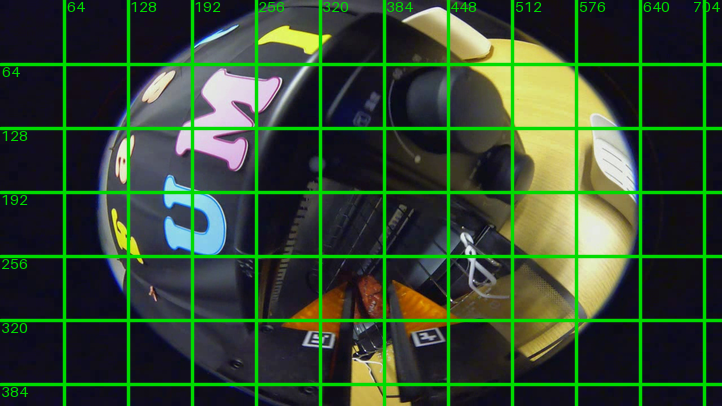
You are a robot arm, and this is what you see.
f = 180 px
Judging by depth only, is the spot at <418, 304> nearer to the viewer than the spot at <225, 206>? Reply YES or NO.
YES

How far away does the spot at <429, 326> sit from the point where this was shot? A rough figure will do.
3 in

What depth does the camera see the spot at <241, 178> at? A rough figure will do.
19 in

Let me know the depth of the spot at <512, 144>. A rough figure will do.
3 in

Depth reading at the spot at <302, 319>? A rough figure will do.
3 in

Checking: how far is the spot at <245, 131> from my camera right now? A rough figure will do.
17 in

